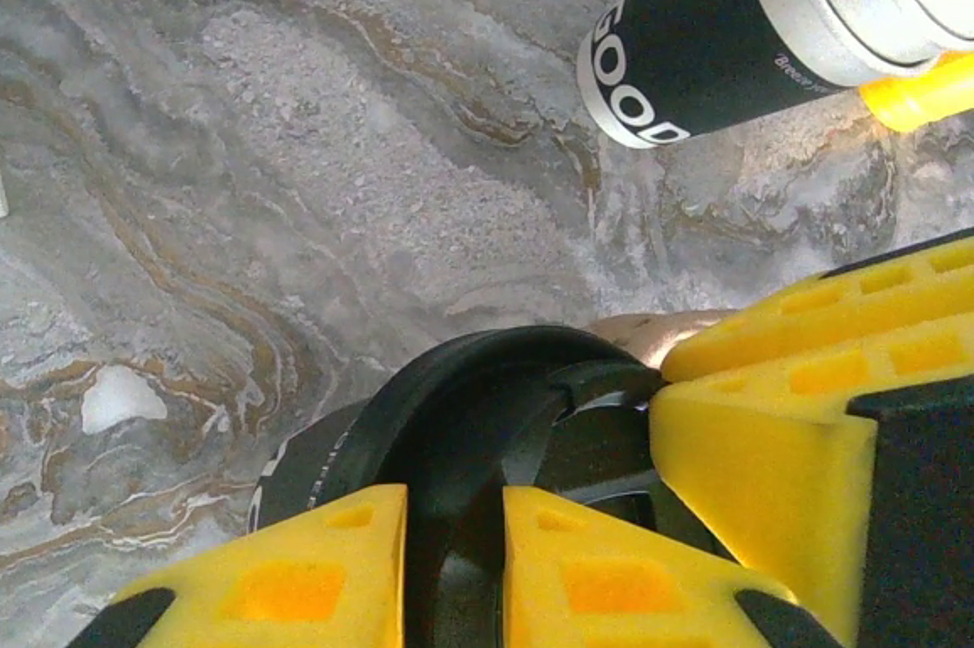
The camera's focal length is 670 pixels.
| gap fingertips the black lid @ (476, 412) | 17 mm |
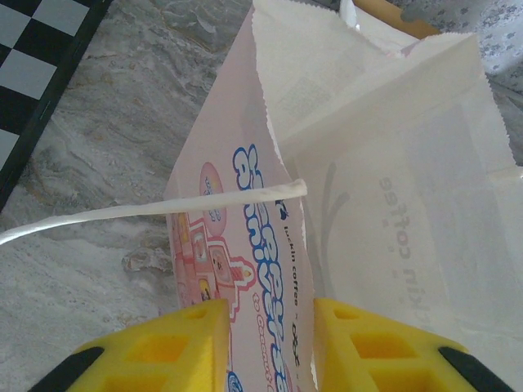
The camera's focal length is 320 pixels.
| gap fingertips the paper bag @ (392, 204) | 134 mm |
